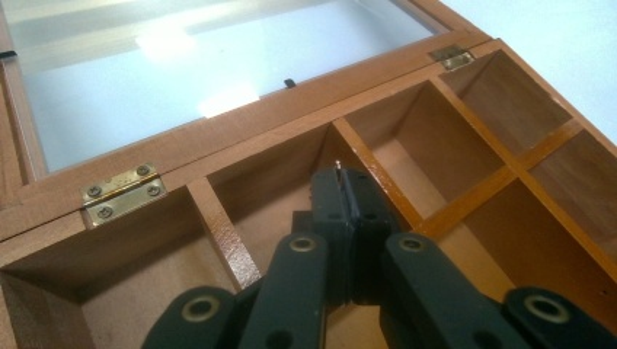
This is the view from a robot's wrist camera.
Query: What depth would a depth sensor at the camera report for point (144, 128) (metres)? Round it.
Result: 0.18 m
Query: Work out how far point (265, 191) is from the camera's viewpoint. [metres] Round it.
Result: 0.16 m
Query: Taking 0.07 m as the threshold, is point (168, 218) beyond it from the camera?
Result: yes
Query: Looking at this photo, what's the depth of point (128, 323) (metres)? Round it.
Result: 0.13 m
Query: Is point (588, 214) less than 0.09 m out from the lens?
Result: no
